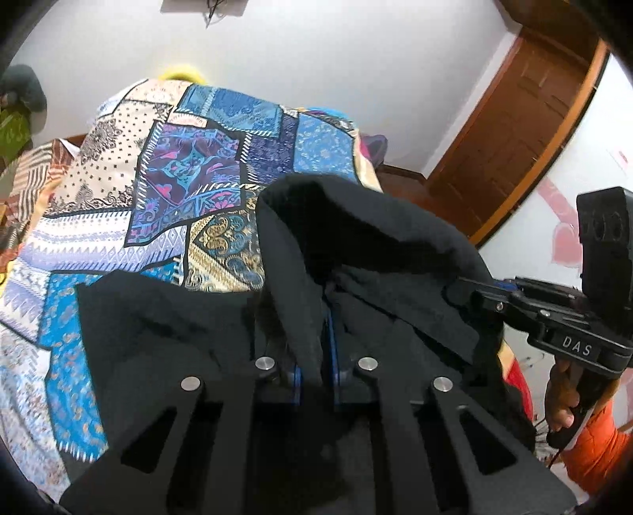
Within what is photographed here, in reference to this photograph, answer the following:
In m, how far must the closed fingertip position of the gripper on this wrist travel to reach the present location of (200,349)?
0.109

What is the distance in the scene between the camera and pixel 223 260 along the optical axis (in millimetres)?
246

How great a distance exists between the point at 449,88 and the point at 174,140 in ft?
6.272

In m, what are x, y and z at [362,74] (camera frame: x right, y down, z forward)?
(0.263, -1.064, 1.128)

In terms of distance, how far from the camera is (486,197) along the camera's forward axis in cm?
149.9

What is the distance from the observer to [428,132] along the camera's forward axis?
166.7 cm

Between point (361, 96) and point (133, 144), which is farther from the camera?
point (361, 96)

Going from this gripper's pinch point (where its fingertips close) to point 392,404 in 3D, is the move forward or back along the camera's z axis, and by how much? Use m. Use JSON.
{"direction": "back", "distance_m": 0.073}

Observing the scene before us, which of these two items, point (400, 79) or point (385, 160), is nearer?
point (400, 79)

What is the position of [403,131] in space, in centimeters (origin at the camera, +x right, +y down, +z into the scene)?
(64.7, -93.4, 159.8)

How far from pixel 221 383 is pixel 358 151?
71.8 cm

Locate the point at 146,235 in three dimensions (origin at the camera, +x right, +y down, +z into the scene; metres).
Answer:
(-0.244, -0.027, 0.283)

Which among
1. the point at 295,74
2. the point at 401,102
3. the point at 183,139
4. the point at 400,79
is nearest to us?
the point at 183,139

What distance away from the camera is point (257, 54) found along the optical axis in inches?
34.10

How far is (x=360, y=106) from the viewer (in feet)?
4.339

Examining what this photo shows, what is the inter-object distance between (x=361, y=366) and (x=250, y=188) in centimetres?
27.8

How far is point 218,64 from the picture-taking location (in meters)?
0.836

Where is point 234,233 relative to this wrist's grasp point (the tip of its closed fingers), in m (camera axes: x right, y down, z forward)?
(-0.092, -0.059, 0.129)

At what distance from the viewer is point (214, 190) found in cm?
28.4

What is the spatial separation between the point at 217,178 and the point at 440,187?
2066 mm

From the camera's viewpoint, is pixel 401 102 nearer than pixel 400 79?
No

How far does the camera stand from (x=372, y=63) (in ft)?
3.534

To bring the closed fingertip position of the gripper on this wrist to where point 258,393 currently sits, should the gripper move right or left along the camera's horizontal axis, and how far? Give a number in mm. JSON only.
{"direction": "left", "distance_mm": 18}

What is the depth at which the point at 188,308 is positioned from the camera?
0.555ft

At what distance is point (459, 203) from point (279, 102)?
1.556m

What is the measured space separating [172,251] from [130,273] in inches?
3.45

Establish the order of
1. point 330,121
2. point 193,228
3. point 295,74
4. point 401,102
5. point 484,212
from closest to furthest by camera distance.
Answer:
point 193,228 < point 330,121 < point 295,74 < point 401,102 < point 484,212
